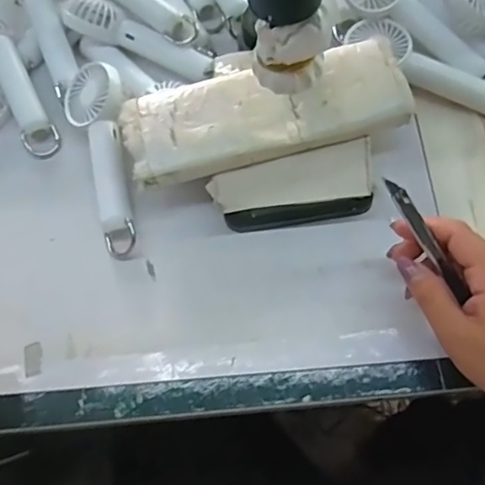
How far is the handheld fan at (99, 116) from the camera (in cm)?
46.2
